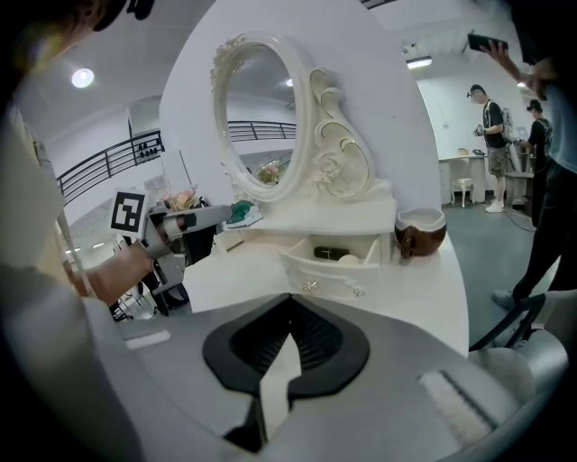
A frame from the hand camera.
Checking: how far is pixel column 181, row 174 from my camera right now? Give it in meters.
1.368 meters
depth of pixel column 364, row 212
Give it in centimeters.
24.3 centimeters
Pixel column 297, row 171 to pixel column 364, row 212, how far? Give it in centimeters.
21.2 centimeters
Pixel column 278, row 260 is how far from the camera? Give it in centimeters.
37.9 centimeters
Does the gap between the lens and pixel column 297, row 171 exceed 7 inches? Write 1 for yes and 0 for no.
1
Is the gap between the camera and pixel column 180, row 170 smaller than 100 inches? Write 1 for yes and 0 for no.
1
